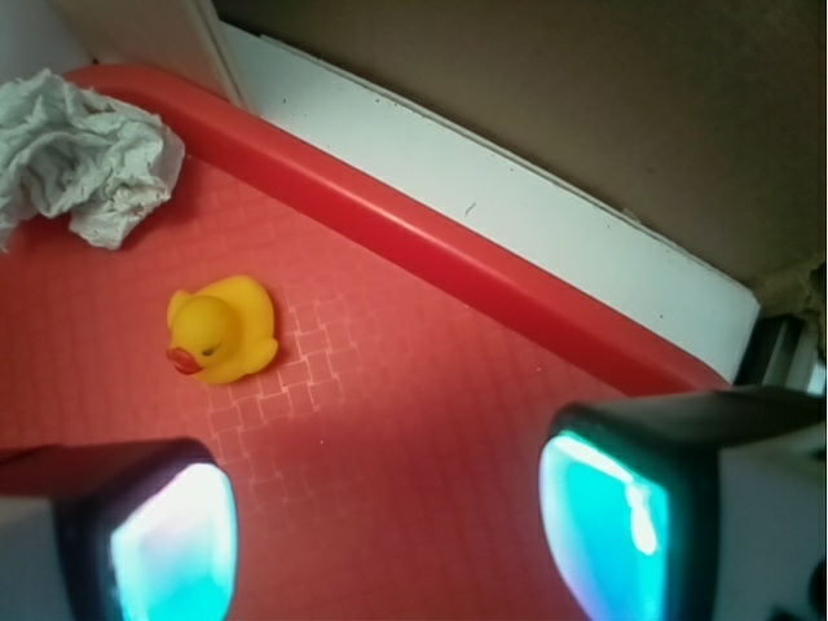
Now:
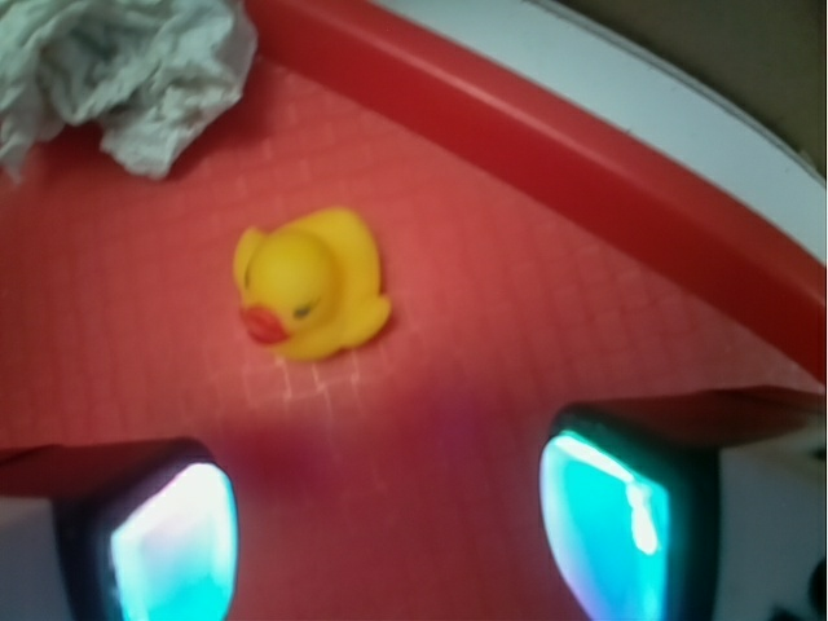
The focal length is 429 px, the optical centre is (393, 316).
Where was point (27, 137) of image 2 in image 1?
[12, 223]
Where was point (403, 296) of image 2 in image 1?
[294, 336]
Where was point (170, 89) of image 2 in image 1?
[119, 190]
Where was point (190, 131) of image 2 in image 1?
[136, 217]
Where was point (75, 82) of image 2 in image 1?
[48, 185]
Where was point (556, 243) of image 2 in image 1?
[408, 294]
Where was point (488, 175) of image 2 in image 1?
[358, 244]
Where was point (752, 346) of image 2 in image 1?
[557, 365]
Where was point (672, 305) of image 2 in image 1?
[493, 337]
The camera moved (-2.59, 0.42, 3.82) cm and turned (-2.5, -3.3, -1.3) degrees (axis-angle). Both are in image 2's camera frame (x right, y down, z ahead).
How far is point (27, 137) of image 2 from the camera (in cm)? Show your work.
In image 1: (12, 223)
Lens distortion: too large to triangulate
Estimated depth ≈ 9.1 cm
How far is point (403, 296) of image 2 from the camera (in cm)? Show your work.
In image 1: (294, 336)
Lens distortion: small
Without the rotation = (294, 336) rotated by (2.5, 3.3, 1.3) degrees = (320, 315)
Shift in x = 320 − 403 = -83 px
Pixels from centre = 320 − 393 = -73 px
Depth = (focal length × move right − pixels from centre × move ahead) ÷ shift = (429 × (-2.59) − (-73) × 3.82) ÷ (-83) = (-1111.11 − (-278.86)) ÷ (-83) = -832.25 ÷ (-83) = 10.0 cm
